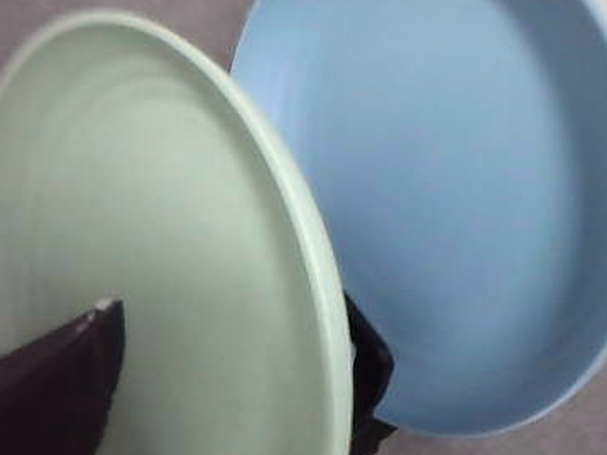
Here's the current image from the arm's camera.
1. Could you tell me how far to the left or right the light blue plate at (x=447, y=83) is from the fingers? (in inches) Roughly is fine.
Looks like 1 inch to the right.
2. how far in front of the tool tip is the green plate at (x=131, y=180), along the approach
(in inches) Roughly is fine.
5 inches forward.
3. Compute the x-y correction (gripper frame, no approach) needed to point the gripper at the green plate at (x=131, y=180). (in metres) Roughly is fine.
Shift 0.09 metres to the left and 0.02 metres down.
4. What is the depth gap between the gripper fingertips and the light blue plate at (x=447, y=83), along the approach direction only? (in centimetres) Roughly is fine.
About 18 centimetres, forward only.
